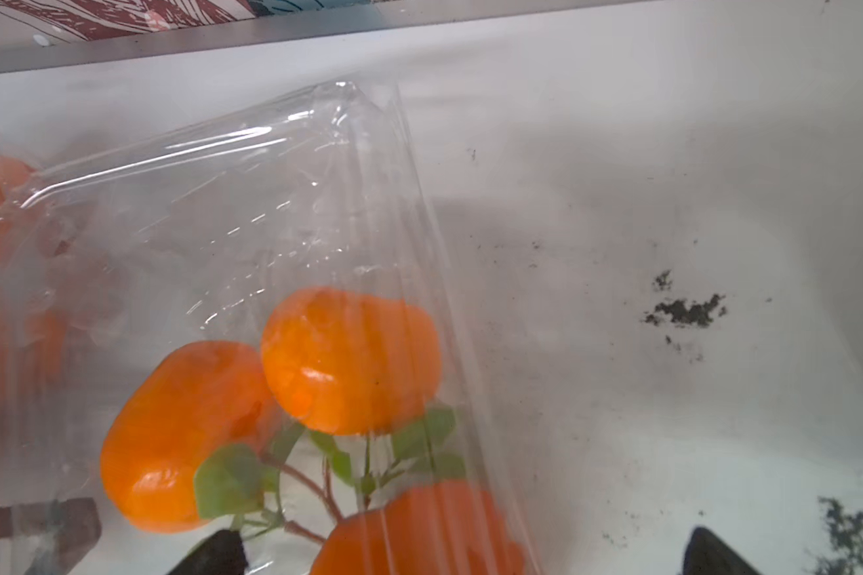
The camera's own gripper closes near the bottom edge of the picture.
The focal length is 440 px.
does the gripper's pointing line pass within 0.6 inches of the orange @ column 349, row 349
Answer in JSON. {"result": false}
4 inches forward along the gripper axis — would that still leave it short of the orange @ column 349, row 349? Answer in JSON. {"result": false}
